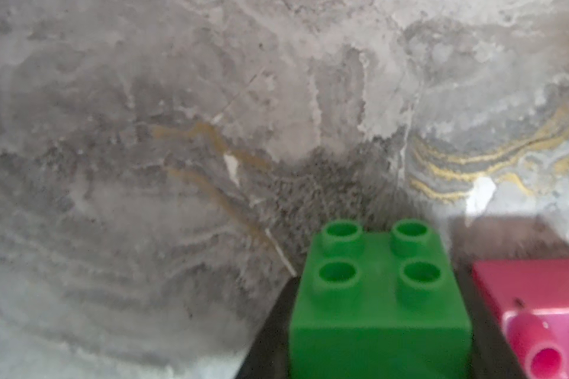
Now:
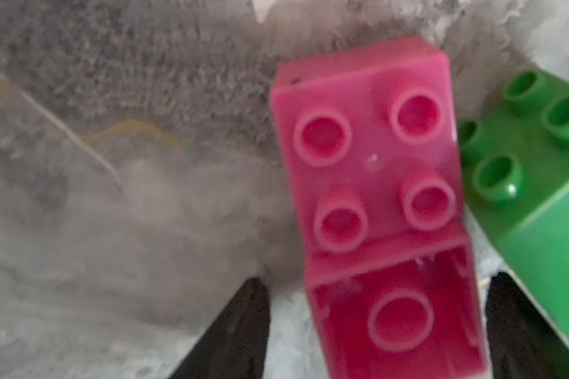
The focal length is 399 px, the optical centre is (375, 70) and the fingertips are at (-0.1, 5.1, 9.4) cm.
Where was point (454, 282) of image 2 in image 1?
out of view
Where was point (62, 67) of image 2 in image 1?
[313, 233]
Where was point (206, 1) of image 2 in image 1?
[433, 204]
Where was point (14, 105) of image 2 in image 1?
[267, 256]
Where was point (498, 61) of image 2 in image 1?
out of view
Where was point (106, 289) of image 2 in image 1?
out of view
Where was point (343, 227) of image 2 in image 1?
out of view
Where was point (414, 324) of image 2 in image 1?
out of view
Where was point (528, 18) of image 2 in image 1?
out of view
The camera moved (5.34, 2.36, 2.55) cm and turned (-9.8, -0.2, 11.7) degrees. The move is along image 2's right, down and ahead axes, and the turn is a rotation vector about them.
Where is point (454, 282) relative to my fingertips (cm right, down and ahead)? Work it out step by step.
Match in image 1: out of view, so can't triangulate
Estimated depth: about 7.8 cm
Right of the camera: about 1.5 cm
Down from the camera: about 3.9 cm
Offset = (right, down, depth) - fingertips = (1.5, 3.9, 7.8) - (-0.1, 5.1, 9.4) = (1.6, -1.2, -1.6) cm
Between the fingers? no
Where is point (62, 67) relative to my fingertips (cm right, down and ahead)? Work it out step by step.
Match in image 1: (313, 233)
Lens distortion: small
Without the rotation = (313, 233) rotated by (9.8, 0.2, -11.7) degrees = (343, 167)
Shift in x = 343 - 62 = 281 px
Pixels from centre = 343 - 375 = -32 px
Depth = (focal length * move right - pixels from centre * move ahead) / shift = (399 * 5.34 - (-32) * 2.55) / 281 = (2130.66 - (-81.6)) / 281 = 2212.26 / 281 = 7.9 cm
Right of the camera = (x - centre x) * depth / focal length = (62 - 375) * 7.9 / 399 = -6.2 cm
Down from the camera = (y - centre y) * depth / focal length = (67 - 70) * 7.9 / 399 = -0.1 cm
Offset = (right, down, depth) - fingertips = (-6.2, -0.1, 7.9) - (-0.1, 5.1, 9.4) = (-6.1, -5.2, -1.5) cm
Between the fingers? no
